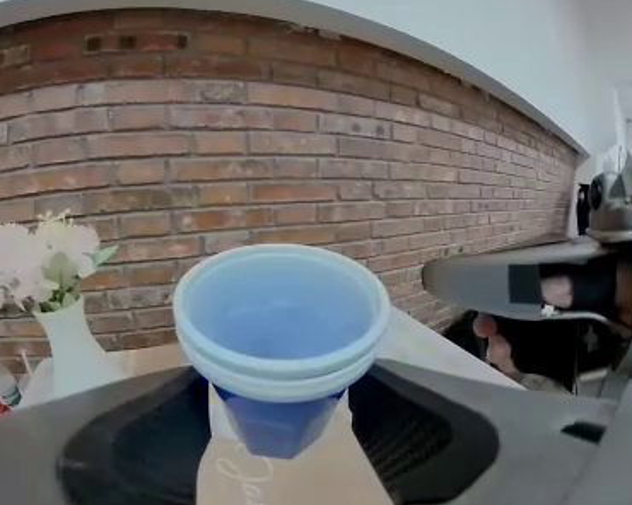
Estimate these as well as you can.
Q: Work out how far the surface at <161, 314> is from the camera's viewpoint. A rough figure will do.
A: ~22 inches
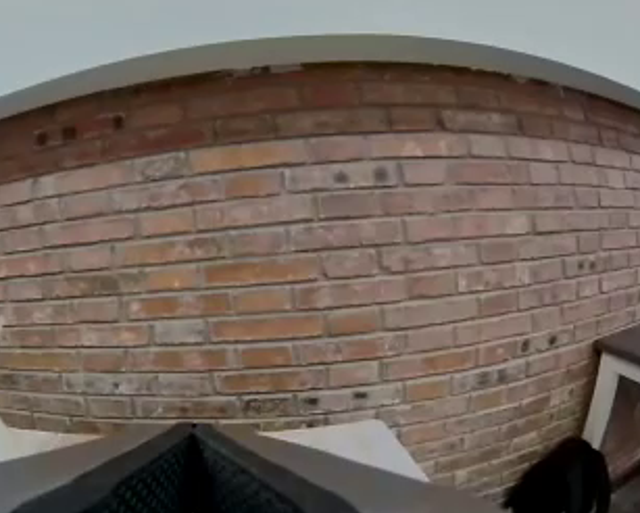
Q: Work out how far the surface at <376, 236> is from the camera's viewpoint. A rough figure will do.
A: ~27 inches
